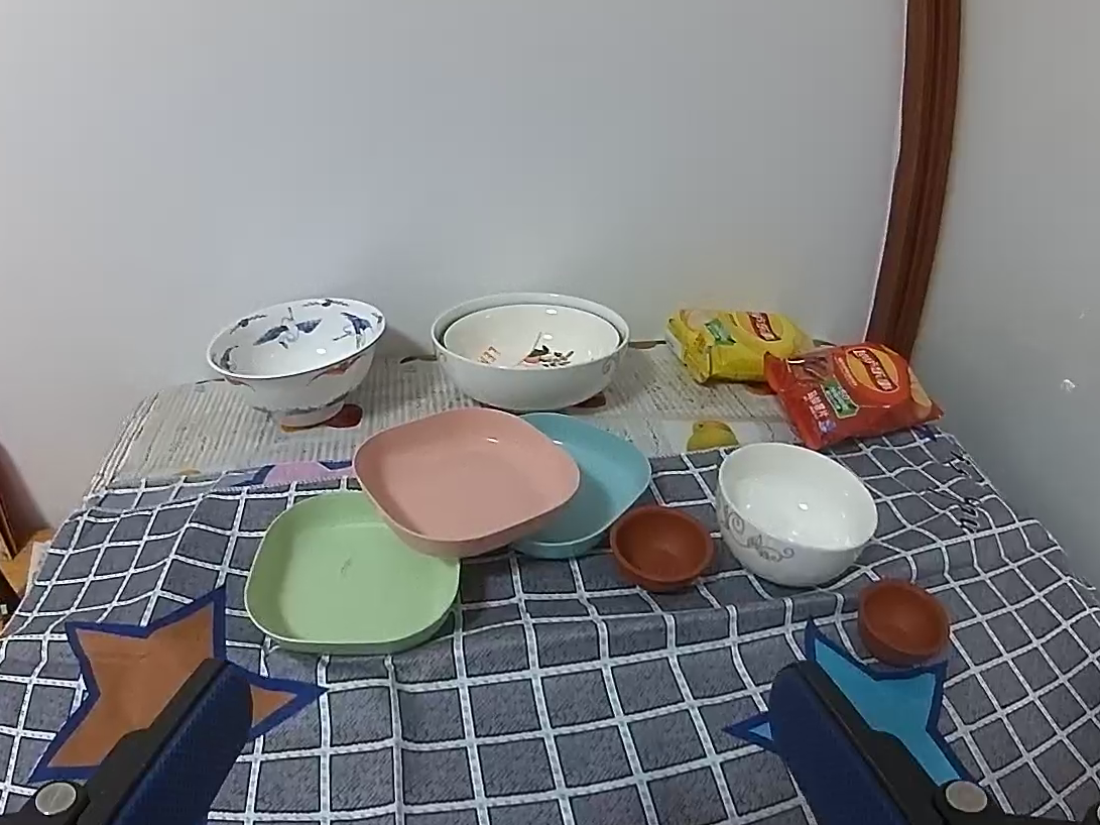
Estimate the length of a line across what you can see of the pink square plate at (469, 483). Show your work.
Real size ≈ 14.2 cm
Edge pixels: (377, 507), (567, 452)
Size in the image = √((567 - 377)² + (507 - 452)²) = 198 px
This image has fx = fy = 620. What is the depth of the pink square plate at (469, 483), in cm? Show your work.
Distance = focal length × real size / size in the image = 620 × 14.2 / 198 = 44.5 cm
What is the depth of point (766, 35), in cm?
53.0
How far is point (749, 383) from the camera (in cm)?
65.3
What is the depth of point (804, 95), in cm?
57.8
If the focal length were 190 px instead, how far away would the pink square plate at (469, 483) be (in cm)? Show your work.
Distance = focal length × real size / size in the image = 190 × 14.2 / 198 = 13.6 cm
